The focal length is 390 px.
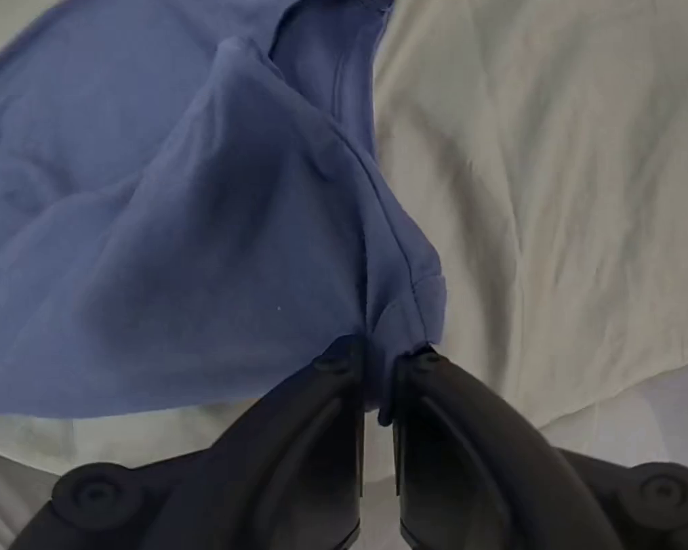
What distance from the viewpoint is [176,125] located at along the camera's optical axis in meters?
0.176

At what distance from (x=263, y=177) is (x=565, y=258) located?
0.395 ft

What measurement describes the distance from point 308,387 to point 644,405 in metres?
0.134

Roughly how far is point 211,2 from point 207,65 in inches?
1.94

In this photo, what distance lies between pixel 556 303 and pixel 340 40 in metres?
0.146

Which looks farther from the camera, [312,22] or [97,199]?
[97,199]

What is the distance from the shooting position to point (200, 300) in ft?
0.523

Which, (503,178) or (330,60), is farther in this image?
(330,60)

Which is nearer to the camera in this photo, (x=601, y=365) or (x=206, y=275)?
(x=601, y=365)

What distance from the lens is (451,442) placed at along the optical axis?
0.240 feet

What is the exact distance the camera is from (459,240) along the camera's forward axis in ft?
0.438

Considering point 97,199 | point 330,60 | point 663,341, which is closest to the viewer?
point 663,341

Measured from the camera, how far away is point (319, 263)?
0.143 metres

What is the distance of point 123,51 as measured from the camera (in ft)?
0.648

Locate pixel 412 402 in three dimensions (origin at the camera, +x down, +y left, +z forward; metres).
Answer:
(0.030, -0.015, 0.086)

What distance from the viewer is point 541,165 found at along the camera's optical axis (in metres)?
0.127

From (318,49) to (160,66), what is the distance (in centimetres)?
10.3

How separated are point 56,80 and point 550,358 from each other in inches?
13.73

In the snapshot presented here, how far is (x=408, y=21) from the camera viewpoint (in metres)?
0.151

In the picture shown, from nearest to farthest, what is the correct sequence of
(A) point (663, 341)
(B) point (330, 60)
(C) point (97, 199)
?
(A) point (663, 341)
(B) point (330, 60)
(C) point (97, 199)

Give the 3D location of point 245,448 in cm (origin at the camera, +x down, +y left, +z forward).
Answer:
(3.3, 1.8, 6.8)

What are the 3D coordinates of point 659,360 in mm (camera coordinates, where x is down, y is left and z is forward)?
(40, -115, 112)

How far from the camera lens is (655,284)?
113 mm
